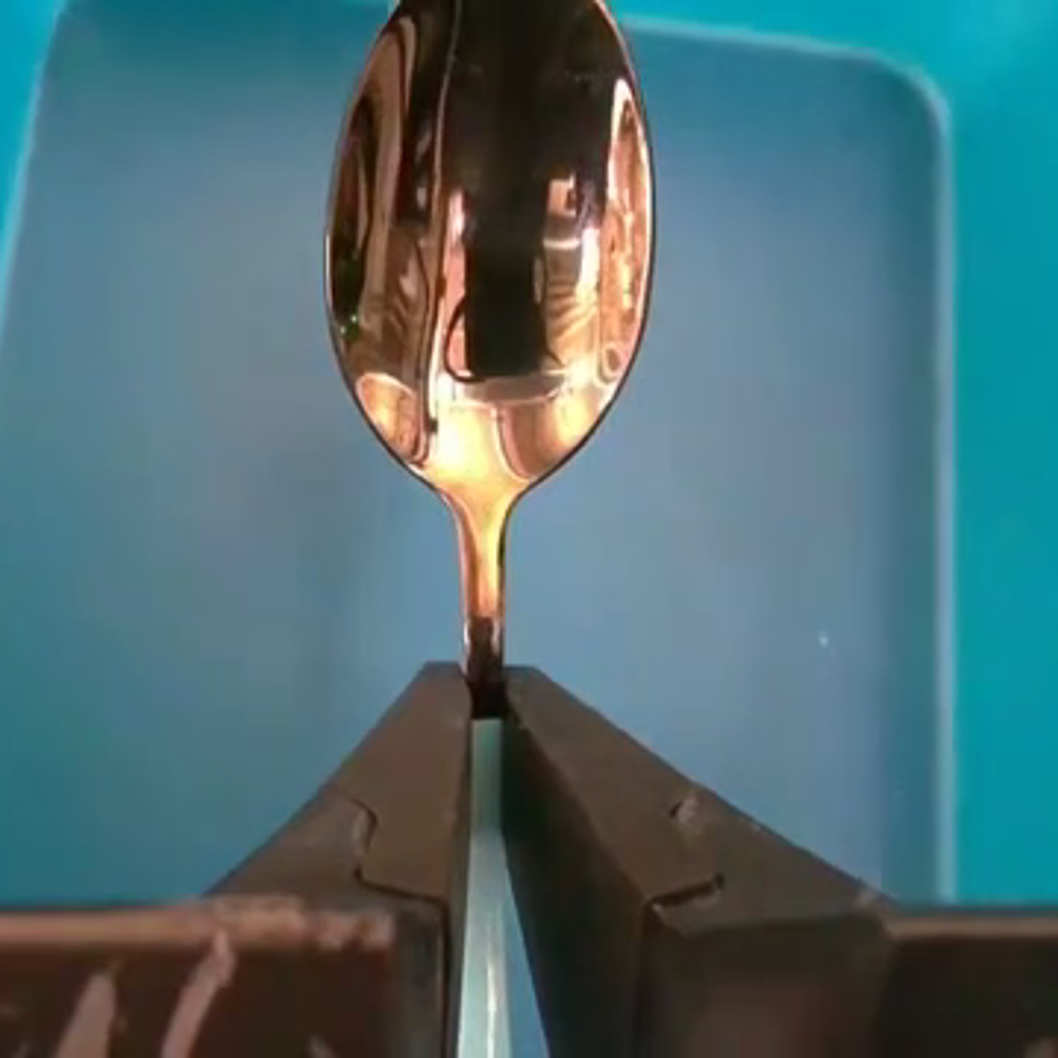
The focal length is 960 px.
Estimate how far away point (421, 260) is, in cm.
9.8
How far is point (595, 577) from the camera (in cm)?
15.3
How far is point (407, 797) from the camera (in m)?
0.07
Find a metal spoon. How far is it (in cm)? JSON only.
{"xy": [483, 236], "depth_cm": 9.6}
